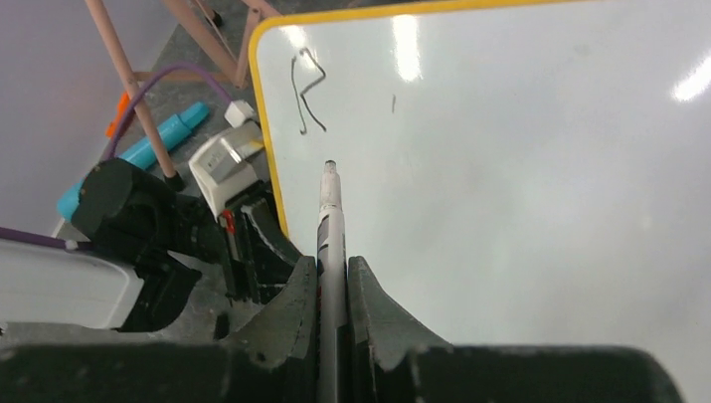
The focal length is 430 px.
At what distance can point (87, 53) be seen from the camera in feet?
2.04

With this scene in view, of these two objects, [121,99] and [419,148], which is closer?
[419,148]

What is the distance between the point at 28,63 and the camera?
560mm

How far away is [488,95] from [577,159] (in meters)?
0.06

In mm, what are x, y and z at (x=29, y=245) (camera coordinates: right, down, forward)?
(-226, 30, 286)

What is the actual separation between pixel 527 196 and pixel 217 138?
21.6 centimetres

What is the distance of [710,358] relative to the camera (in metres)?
0.26

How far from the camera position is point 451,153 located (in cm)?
27.4

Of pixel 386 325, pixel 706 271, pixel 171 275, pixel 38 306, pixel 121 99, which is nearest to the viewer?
pixel 386 325

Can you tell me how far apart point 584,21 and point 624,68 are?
0.03 meters

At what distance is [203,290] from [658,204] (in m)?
0.42

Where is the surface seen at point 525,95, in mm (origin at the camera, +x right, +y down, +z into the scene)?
(95, -59, 244)

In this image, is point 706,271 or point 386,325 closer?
point 386,325

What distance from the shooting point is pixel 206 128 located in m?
0.57

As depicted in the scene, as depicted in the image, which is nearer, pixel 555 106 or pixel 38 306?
pixel 555 106

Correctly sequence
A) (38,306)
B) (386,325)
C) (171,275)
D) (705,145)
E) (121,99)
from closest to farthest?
1. (386,325)
2. (705,145)
3. (38,306)
4. (171,275)
5. (121,99)

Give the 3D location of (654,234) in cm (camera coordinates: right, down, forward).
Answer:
(16.8, 1.9, 24.6)

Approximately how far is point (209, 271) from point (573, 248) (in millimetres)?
368

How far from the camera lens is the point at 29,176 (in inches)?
23.42

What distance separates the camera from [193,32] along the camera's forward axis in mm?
462

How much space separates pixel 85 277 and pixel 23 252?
0.161 ft

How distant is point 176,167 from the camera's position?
0.56 metres

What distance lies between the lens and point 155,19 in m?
0.70
